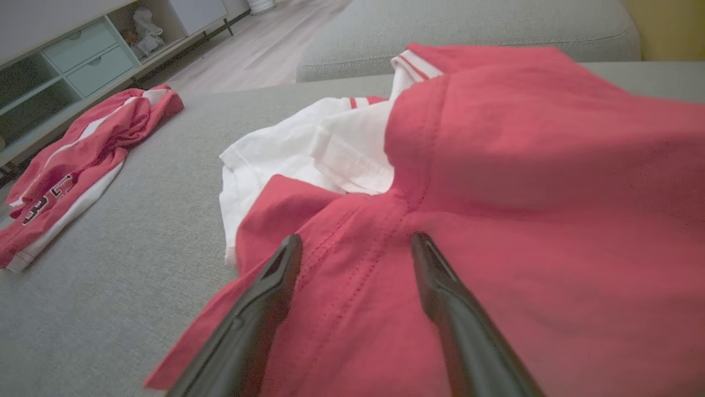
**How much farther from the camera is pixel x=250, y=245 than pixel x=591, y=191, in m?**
0.028 m.

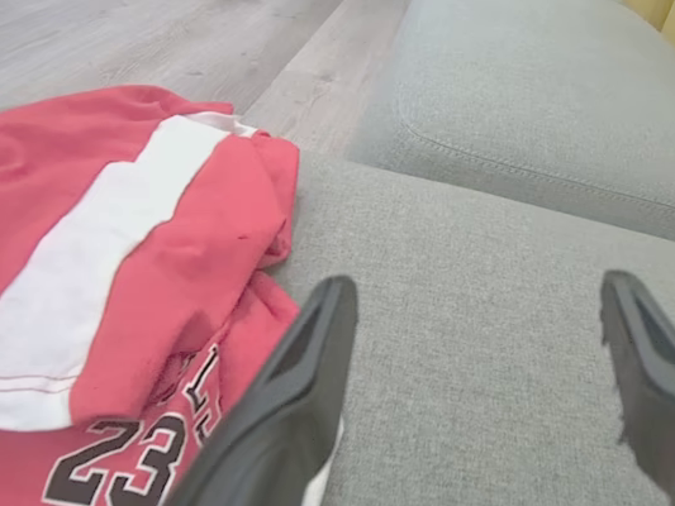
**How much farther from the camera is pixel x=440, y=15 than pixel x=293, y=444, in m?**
0.810 m.

